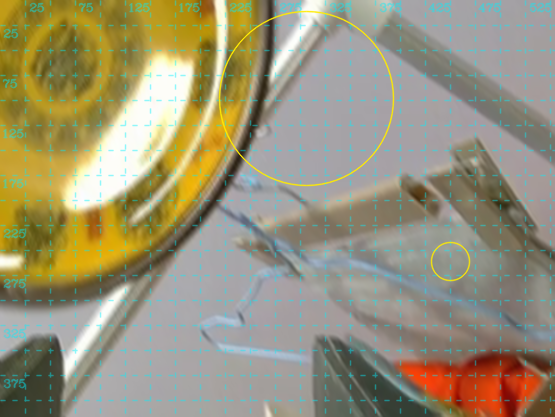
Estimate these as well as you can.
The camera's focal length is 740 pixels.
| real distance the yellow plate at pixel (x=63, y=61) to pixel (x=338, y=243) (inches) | 10.7 |
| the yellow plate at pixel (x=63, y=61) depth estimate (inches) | 9.1 |
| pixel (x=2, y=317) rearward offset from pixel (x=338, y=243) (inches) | 7.7 |
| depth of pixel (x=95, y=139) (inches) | 8.9 |
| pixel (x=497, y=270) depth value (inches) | 15.3 |
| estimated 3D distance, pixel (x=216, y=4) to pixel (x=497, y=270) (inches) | 9.4 |
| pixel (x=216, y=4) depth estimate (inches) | 8.1 |
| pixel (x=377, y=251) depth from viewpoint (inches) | 17.7 |
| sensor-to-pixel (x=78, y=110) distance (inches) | 9.0 |
